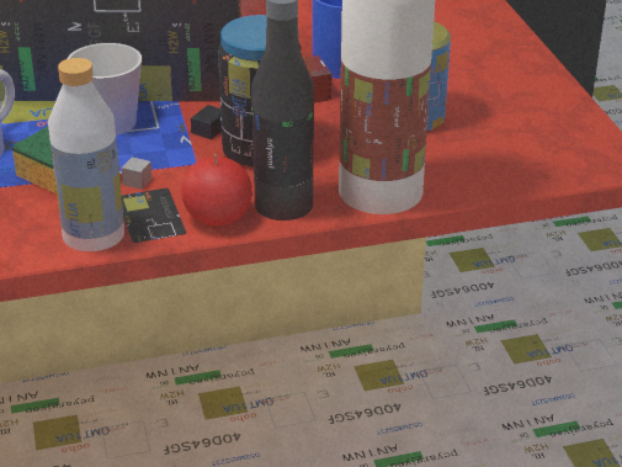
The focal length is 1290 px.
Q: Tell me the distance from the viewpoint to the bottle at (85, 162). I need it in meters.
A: 1.19 m
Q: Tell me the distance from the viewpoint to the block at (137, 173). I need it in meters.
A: 1.33 m
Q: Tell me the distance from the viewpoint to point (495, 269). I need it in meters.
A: 2.48 m
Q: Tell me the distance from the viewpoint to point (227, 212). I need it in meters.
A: 1.25 m
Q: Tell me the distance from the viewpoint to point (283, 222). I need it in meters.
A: 1.29 m
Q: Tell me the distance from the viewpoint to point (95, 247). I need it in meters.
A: 1.25 m
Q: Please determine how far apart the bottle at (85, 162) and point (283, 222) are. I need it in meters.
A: 0.21 m
